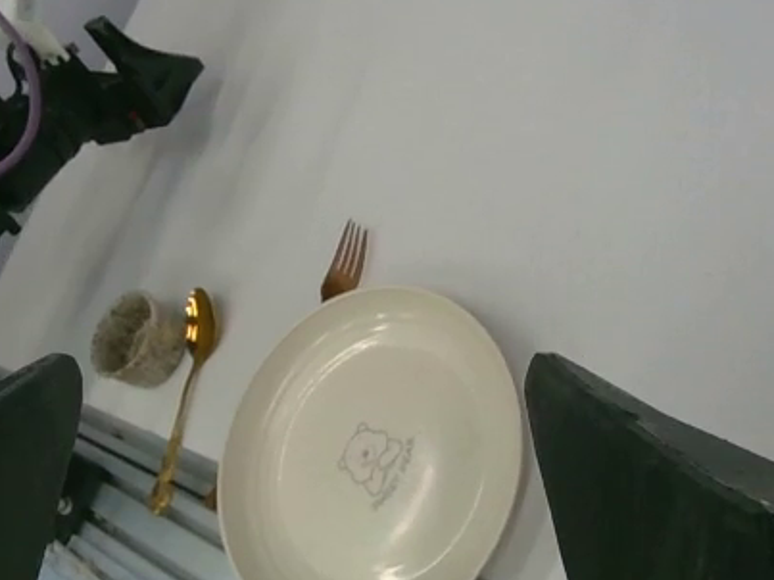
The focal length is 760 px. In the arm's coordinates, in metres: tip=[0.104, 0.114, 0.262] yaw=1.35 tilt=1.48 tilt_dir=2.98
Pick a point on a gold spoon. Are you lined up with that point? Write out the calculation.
Gold spoon: pixel (198, 312)
Going straight down, the gripper lands at: (660, 568)
Offset right in the image ≈ -0.276 m
Offset up in the image ≈ 0.211 m
Image right, in the arm's axes = (cos(yaw), sin(yaw)) = (cos(1.35), sin(1.35)) = (0.219, 0.976)
Image up, in the arm's axes = (-sin(yaw), cos(yaw)) = (-0.976, 0.219)
Move = offset right * image right + offset up * image up = -0.276 * (0.219, 0.976) + 0.211 * (-0.976, 0.219) = (-0.266, -0.223) m
New position = tip + move = (0.104, 0.114) + (-0.266, -0.223) = (-0.162, -0.109) m
Distance to move = sqrt((-0.266)^2 + (-0.223)^2) = 0.347 m
Lined up (within 0.02 m)? 0.347 >= 0.02, so no
